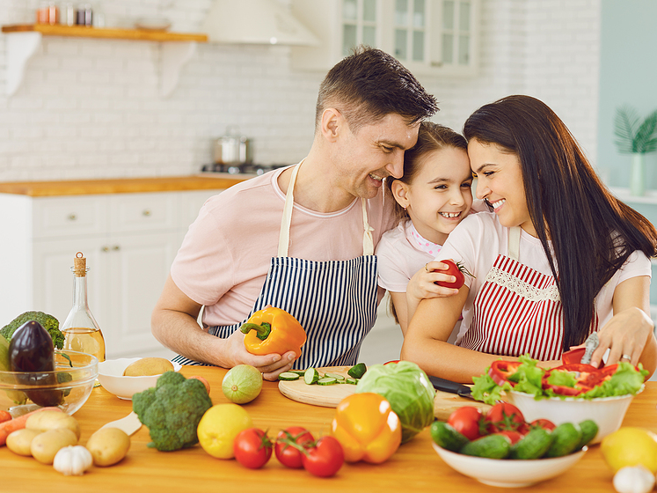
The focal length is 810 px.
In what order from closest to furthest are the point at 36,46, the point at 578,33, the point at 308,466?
1. the point at 308,466
2. the point at 36,46
3. the point at 578,33

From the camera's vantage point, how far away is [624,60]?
6177 millimetres

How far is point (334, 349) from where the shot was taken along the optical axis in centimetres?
210

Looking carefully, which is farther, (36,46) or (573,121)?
(573,121)

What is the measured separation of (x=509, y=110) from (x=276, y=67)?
170 inches

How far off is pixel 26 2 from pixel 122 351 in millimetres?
2086

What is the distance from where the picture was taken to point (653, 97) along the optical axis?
237 inches

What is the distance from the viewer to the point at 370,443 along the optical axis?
121 cm

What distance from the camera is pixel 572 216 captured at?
1.87 meters

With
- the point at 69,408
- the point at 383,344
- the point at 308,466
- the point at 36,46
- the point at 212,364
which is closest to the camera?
the point at 308,466

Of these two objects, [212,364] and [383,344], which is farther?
[383,344]

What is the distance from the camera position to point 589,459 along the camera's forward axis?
1264 millimetres

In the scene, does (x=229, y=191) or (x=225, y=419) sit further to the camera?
(x=229, y=191)

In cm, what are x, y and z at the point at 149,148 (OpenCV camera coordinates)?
(-119, -65, 536)

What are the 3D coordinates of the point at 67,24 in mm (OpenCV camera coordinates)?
(-1501, -1276, 4658)

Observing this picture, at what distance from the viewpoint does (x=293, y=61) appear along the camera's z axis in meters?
6.07

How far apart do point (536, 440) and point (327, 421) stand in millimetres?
463

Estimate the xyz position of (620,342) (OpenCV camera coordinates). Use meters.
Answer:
(0.55, 0.18, 1.54)

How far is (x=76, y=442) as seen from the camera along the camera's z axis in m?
1.27

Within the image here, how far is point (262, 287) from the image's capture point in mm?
2098

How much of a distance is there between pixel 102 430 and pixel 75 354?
30cm

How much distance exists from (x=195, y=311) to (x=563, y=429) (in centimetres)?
124

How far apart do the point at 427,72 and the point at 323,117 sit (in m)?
4.65
